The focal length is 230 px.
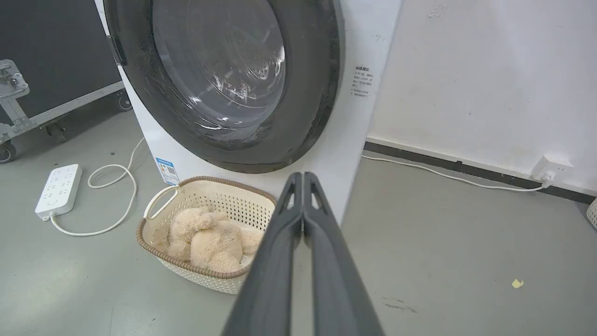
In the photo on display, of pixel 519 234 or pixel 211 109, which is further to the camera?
pixel 519 234

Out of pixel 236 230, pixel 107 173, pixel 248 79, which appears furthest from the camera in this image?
pixel 107 173

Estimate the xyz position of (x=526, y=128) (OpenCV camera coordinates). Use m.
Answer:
(0.802, -0.126, 0.770)

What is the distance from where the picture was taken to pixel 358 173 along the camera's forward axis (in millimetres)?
933

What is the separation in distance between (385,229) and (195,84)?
67.7cm

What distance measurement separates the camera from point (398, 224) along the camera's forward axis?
2.421ft

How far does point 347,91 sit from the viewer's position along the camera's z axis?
0.379 m

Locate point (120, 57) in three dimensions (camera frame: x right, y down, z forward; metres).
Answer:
(-0.369, -0.223, 0.466)

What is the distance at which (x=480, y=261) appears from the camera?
25.17 inches

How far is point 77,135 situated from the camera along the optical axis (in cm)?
106.7

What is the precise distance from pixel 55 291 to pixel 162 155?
1.376 ft

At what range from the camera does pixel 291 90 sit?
381mm

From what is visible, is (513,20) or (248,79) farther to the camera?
(513,20)

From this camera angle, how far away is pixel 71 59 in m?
0.917

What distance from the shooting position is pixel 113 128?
1.123 m

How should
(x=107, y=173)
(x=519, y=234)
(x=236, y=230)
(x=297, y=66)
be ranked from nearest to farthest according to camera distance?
(x=297, y=66)
(x=236, y=230)
(x=519, y=234)
(x=107, y=173)

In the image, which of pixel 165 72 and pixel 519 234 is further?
pixel 519 234

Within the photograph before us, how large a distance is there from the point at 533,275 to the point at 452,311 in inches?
11.75

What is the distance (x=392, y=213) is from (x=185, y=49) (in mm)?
756

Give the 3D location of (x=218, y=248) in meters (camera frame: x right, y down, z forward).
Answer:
(-0.179, 0.191, 0.522)

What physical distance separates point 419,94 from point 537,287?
67.3 centimetres

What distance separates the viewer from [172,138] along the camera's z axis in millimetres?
621

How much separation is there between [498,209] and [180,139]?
1.051 meters
